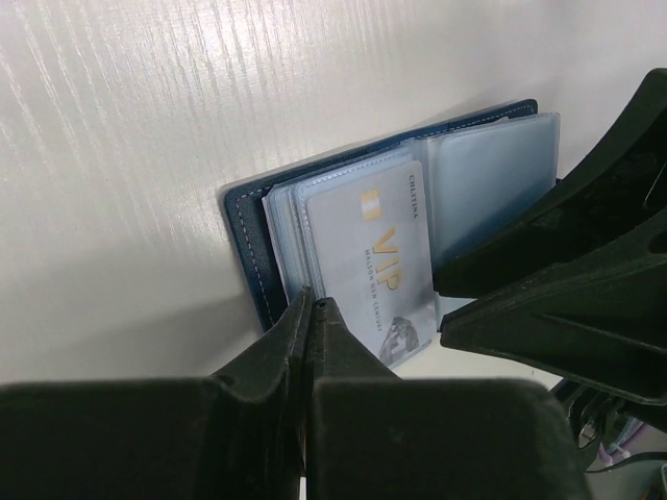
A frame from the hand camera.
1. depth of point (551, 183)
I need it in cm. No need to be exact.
Point (551, 183) lies at roughly 20 cm from the camera.
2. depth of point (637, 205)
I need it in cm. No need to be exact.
Point (637, 205) lies at roughly 16 cm from the camera.
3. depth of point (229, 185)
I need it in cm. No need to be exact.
Point (229, 185) lies at roughly 13 cm from the camera.
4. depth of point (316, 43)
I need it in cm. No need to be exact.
Point (316, 43) lies at roughly 14 cm from the camera.
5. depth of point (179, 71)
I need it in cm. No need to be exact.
Point (179, 71) lies at roughly 12 cm from the camera.
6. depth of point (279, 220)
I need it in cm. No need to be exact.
Point (279, 220) lies at roughly 14 cm from the camera.
